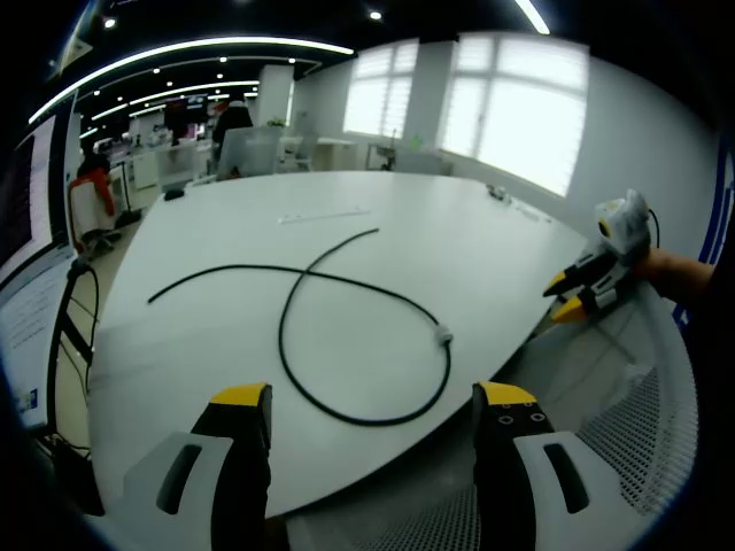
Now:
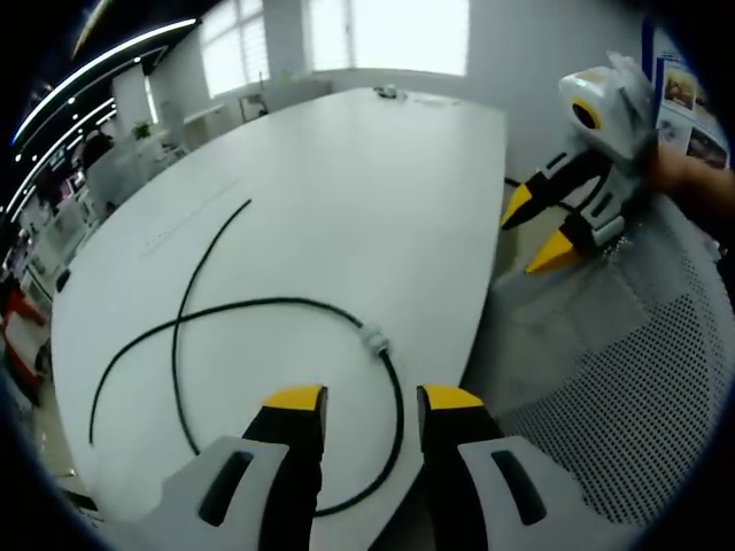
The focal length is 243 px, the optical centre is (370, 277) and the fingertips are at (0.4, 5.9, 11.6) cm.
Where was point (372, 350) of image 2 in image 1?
[440, 339]
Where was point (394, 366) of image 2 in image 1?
[451, 353]
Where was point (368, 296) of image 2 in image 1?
[447, 314]
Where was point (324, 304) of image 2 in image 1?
[417, 305]
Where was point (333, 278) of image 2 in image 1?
[428, 295]
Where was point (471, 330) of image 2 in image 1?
[505, 356]
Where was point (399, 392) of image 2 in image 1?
[448, 368]
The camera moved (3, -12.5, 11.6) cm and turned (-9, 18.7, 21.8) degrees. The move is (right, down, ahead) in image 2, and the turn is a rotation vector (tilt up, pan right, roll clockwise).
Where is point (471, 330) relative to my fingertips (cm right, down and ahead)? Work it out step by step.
In image 1: (505, 356)
Lens distortion: too large to triangulate
Estimated depth: about 25.1 cm
Right of the camera: about 11.3 cm
Down from the camera: about 5.9 cm
From the fingertips = (right, down, depth) - fingertips = (11.3, 5.9, 25.1) - (0.4, 5.9, 11.6) = (10.9, 0.0, 13.5) cm
Would closing now pinch that exact spot? no
